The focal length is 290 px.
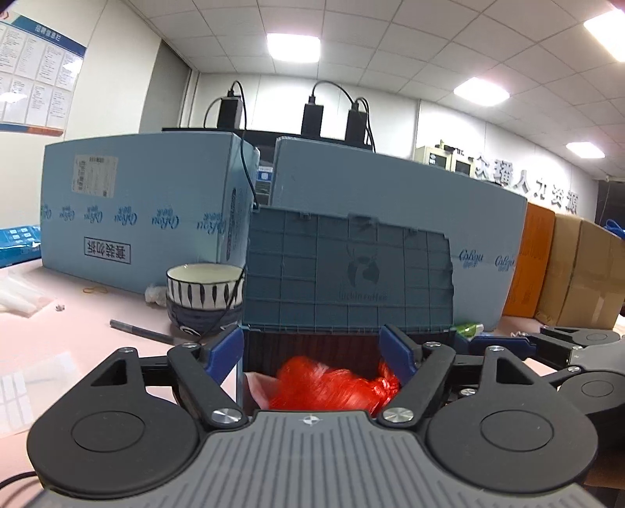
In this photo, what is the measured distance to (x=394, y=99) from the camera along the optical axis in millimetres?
3700

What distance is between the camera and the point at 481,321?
48.9 cm

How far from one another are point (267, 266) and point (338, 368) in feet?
0.351

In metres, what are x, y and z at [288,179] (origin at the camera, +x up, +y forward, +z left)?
(0.119, 0.408, 0.033)

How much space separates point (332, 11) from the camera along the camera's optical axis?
189.8 cm

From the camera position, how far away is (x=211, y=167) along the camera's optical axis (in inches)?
15.67

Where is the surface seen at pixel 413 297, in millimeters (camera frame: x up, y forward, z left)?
(-32, 259, -95)

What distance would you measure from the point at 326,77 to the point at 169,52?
7.207 feet

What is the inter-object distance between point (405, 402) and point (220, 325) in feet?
1.044

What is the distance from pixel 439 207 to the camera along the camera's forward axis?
430 millimetres

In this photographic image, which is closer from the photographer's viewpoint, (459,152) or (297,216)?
(297,216)

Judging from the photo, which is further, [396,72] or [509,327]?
[396,72]

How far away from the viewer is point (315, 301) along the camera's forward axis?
0.239m

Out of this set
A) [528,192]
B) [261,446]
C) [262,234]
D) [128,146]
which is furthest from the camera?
[528,192]

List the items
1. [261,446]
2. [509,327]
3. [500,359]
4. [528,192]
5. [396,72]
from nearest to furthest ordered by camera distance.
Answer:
[261,446], [500,359], [509,327], [396,72], [528,192]

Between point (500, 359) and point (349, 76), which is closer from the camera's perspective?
point (500, 359)

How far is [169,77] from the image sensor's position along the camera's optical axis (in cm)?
289.4

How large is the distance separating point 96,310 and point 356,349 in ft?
1.264

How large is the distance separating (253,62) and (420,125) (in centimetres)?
250.9

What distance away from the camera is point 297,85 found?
3656mm

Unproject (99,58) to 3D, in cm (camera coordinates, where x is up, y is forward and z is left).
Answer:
(174.4, 152.0, 180.8)

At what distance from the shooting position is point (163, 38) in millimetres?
2332

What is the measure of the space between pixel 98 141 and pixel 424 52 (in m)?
3.164
